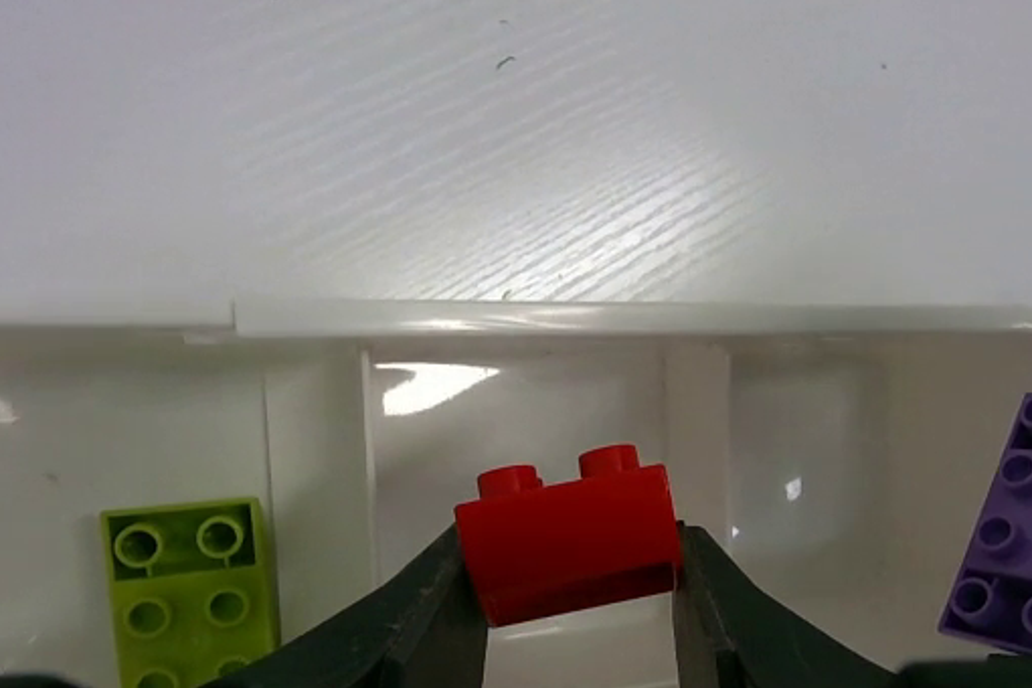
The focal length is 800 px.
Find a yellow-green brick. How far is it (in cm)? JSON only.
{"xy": [187, 599], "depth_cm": 17.8}
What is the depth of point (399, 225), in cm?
20.7
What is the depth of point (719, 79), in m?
0.235
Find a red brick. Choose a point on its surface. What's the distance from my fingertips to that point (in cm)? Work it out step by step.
Where the fingertips would meet: pixel (582, 541), depth ~ 14.9 cm
Red brick: pixel (567, 533), depth ~ 11.9 cm
Ahead = object depth - fingertip depth = 11.9 - 14.9 = -3.0 cm
Right of the fingertips ~ -0.1 cm
Down from the fingertips ~ -0.5 cm
Straight-line distance = sqrt(ahead**2 + right**2 + down**2) = sqrt((-3.0)**2 + (-0.1)**2 + (-0.5)**2) = 3.0 cm
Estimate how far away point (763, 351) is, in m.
0.244
